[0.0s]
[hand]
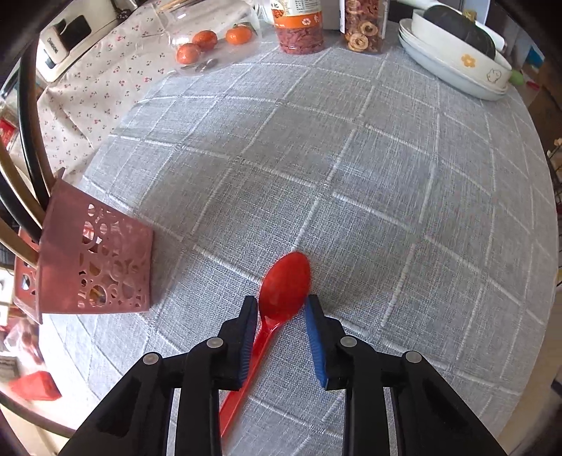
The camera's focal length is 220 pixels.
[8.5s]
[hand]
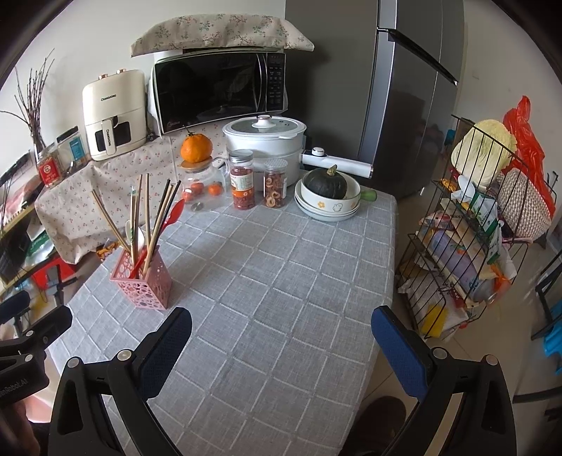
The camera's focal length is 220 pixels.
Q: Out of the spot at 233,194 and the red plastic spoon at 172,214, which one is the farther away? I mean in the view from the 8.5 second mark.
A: spot at 233,194
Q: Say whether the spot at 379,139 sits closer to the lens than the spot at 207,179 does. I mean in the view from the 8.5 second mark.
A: no
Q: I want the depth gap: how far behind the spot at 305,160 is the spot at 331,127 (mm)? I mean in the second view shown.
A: 182
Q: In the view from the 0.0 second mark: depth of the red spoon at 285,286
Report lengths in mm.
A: 122
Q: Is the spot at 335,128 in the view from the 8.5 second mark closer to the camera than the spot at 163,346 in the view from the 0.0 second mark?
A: no
